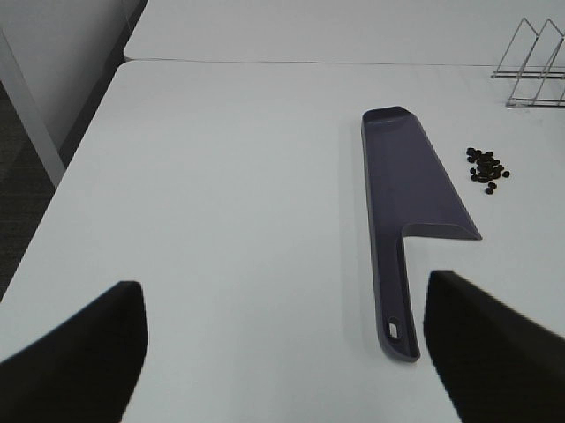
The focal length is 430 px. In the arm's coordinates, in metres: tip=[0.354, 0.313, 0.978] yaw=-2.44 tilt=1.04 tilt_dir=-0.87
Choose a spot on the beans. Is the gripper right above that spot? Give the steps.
Beans: at (487, 166)
Going straight down, the gripper lands: below the image
Offset right in the image ~ 0.239 m
Offset up in the image ~ 0.277 m
Image right, in the arm's axes = (cos(yaw), sin(yaw)) = (cos(-2.44), sin(-2.44)) = (-0.764, -0.645)
Image up, in the arm's axes = (-sin(yaw), cos(yaw)) = (0.645, -0.764)
Move = offset right * image right + offset up * image up = 0.239 * (-0.764, -0.645) + 0.277 * (0.645, -0.764) = (-0.004, -0.366) m
Target = tip + move = (0.354, 0.313) + (-0.004, -0.366) = (0.350, -0.053) m
Length of the move = sqrt((-0.004)**2 + (-0.366)**2) = 0.366 m
Lined up (within 0.02 m)? 0.366 >= 0.02, so no
